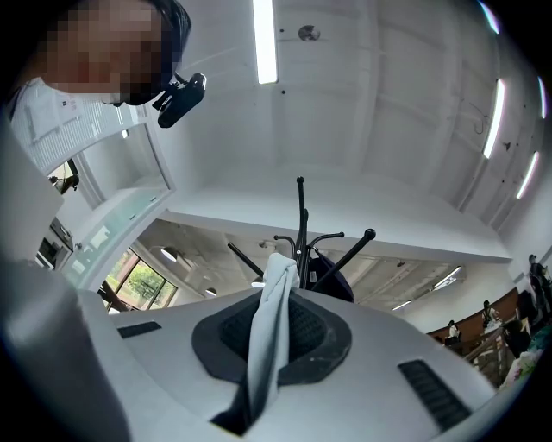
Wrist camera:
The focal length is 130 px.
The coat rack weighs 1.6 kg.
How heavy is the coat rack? The coat rack weighs 1.6 kg.
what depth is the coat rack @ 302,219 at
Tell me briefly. 1.3 ft.
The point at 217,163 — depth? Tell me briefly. Estimated at 7.5 ft.
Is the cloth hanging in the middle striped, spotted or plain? Plain
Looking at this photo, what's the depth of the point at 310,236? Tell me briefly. I'd say 3.8 ft.
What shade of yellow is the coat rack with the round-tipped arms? Black
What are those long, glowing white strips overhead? They are ceiling lights.
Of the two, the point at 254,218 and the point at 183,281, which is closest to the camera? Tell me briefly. the point at 254,218
